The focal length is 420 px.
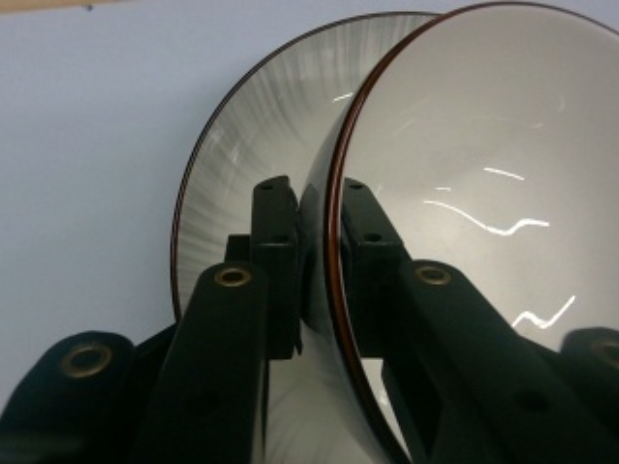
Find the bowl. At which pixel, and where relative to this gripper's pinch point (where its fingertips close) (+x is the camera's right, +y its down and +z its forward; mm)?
[530, 194], offset (71, -7, 26)

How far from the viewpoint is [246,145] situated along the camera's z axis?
0.141 meters

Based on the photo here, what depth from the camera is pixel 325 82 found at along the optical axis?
0.155 m

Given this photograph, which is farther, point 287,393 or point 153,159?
point 153,159

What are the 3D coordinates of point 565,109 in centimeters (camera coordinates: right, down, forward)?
(6.7, -3.2, 11.4)

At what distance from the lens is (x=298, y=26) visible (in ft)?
0.610

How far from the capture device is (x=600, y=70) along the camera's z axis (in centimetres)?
10.5

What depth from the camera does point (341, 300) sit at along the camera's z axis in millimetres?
77

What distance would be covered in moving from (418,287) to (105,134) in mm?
132

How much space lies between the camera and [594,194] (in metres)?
0.124

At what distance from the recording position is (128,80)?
16.0cm

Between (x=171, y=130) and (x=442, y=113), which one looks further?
(x=171, y=130)

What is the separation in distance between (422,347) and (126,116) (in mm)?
140

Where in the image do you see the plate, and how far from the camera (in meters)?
[258,145], 0.145 meters

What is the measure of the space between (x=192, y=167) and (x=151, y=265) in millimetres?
41

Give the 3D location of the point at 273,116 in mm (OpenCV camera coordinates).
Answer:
(-13, -41, 147)

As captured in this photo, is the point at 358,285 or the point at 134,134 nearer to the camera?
the point at 358,285

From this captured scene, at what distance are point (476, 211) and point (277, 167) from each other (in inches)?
2.74

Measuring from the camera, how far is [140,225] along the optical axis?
0.145 m
